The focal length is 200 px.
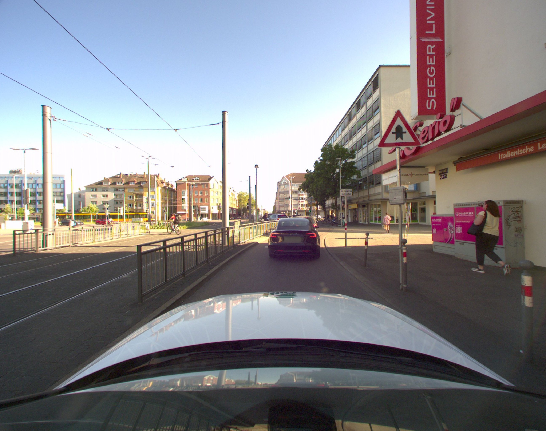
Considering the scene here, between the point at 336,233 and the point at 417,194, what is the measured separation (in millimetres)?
15881

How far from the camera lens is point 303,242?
6.69 metres

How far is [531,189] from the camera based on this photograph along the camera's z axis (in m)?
5.02

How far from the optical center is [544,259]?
4.81 m

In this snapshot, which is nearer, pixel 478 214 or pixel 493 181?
pixel 478 214

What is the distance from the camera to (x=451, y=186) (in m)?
7.26

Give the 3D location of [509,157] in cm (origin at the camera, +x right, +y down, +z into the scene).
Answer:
(583, -141, 511)

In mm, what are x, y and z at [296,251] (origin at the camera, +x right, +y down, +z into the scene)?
(638, 1195, 6672)

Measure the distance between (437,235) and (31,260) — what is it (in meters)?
14.5

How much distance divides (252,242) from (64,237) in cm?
878

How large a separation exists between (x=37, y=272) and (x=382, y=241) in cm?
1334

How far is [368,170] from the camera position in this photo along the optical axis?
2906 centimetres

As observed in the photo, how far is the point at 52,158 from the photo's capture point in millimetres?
9456

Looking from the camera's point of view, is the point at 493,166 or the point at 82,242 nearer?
the point at 493,166

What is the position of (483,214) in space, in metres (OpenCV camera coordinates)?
(4.85, 0.01, 4.78)

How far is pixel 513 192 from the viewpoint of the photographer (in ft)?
17.7

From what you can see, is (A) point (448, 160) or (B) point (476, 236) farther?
(A) point (448, 160)

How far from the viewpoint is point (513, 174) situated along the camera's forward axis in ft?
17.7

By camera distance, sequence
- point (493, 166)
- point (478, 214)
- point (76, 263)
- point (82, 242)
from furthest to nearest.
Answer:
point (82, 242) → point (76, 263) → point (493, 166) → point (478, 214)

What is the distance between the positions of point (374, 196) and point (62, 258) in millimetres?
29528

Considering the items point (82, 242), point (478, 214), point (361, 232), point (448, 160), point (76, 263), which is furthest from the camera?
point (361, 232)

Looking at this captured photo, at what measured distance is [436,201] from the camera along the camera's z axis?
7.89 metres

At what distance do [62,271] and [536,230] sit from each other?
1203cm
